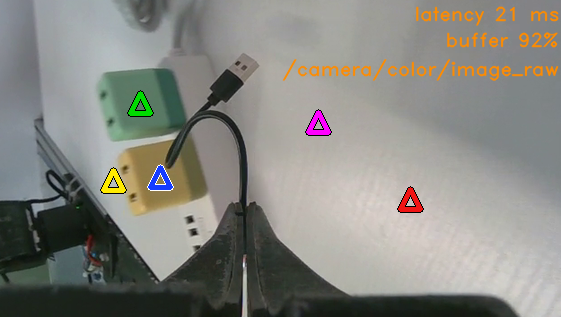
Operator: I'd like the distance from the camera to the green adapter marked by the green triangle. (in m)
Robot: approximately 0.233 m
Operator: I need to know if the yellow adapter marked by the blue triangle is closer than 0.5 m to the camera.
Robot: yep
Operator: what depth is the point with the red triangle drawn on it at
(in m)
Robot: approximately 0.180 m
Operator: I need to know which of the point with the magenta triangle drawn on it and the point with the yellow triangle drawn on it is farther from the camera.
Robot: the point with the yellow triangle drawn on it
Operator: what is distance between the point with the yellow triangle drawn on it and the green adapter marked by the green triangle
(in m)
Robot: approximately 0.260 m
